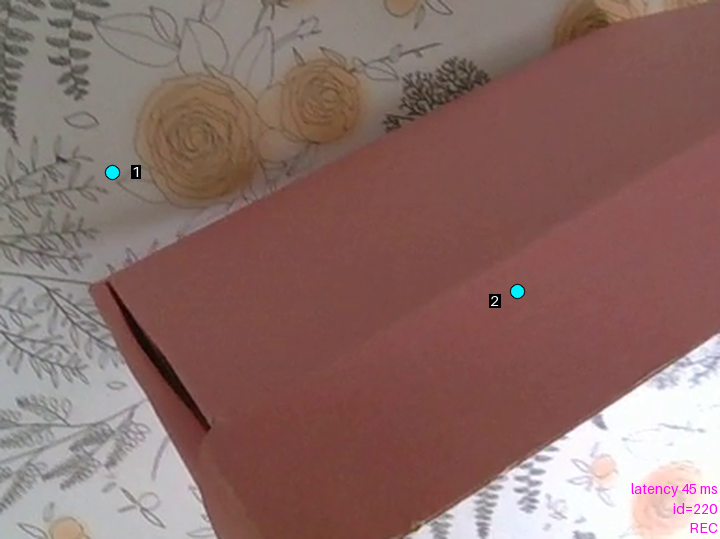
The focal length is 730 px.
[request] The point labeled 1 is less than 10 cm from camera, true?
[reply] No.
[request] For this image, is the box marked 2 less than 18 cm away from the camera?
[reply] Yes.
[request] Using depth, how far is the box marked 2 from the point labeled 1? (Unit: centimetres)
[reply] Approx. 15.1 cm.
